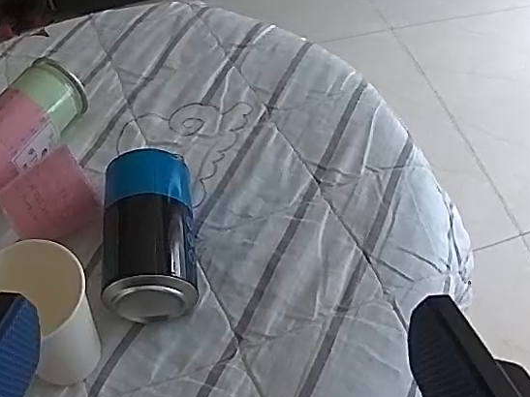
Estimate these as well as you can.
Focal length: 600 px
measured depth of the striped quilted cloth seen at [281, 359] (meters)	0.372
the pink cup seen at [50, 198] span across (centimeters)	7.0
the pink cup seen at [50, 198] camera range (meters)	0.430
